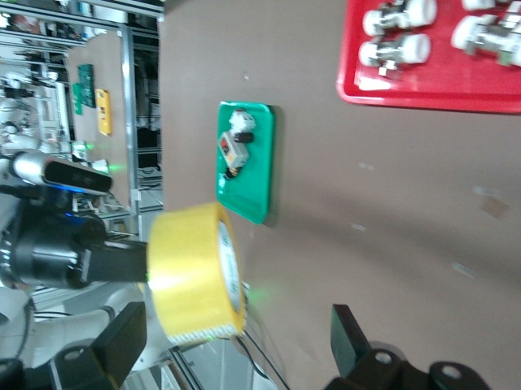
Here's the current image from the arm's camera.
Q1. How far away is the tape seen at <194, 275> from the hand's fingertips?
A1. About 9.8 centimetres.

